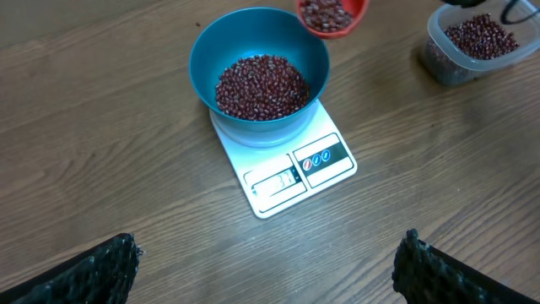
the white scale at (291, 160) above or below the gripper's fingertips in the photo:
above
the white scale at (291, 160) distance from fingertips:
27.4 centimetres
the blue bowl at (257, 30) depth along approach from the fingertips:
34.1 centimetres
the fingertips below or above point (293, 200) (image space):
below
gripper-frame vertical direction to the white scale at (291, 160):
down
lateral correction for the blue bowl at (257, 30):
1.8 centimetres to the left
